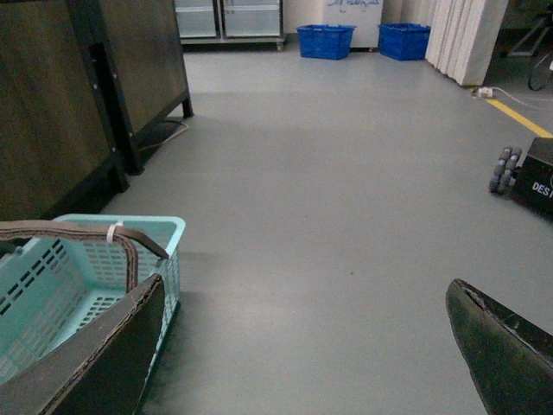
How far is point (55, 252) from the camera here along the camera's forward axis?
67.0 cm

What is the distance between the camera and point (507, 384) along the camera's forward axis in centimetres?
7.7

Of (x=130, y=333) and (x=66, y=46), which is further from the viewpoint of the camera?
(x=66, y=46)

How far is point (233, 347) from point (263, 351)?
5.7cm

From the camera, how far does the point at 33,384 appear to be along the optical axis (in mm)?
61

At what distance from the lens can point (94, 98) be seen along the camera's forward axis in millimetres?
1060

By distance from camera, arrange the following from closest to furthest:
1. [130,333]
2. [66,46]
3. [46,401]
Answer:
[46,401]
[130,333]
[66,46]

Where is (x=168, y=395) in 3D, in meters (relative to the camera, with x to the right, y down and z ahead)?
(-0.183, 0.312, 0.579)

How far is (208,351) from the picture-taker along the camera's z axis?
654mm

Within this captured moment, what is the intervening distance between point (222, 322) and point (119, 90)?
0.891 m

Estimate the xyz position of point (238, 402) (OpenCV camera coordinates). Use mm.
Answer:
(-64, 320, 573)

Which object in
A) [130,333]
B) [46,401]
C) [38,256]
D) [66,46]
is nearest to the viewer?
[46,401]

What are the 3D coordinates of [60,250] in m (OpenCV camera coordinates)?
(-0.437, 0.078, 0.688)

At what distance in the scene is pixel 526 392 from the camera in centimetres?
7.2

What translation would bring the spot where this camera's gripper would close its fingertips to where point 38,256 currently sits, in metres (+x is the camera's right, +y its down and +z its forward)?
(-0.447, 0.060, 0.528)

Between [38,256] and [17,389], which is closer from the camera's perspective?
[17,389]

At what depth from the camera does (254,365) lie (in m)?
0.628

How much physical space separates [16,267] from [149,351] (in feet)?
2.118

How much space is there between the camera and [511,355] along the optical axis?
7.5 cm

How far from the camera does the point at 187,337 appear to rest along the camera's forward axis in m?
0.675

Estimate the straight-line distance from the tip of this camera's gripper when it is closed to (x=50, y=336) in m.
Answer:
0.746

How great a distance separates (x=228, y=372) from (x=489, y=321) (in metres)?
0.613

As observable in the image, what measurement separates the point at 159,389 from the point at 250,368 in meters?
0.159

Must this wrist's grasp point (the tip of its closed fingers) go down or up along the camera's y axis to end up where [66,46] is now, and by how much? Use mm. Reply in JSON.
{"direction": "up", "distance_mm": 471}

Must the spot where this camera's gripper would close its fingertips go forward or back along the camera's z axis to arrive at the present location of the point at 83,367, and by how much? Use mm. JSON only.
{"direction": "back", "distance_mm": 35}

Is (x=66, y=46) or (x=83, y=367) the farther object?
(x=66, y=46)
